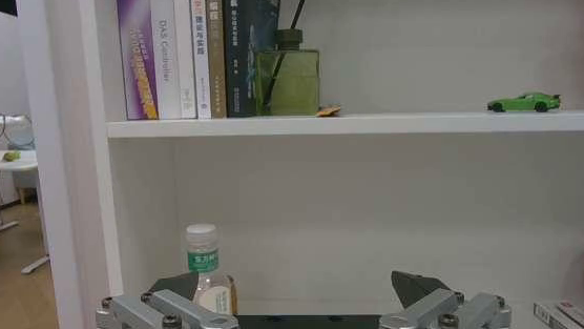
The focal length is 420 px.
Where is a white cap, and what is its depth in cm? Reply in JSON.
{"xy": [200, 233], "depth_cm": 53.4}
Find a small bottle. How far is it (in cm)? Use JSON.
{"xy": [215, 291], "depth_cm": 54.1}
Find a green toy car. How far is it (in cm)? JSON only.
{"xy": [538, 102], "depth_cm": 50.7}
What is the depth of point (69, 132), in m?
0.753
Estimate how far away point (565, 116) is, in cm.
44.7
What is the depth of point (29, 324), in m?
2.168
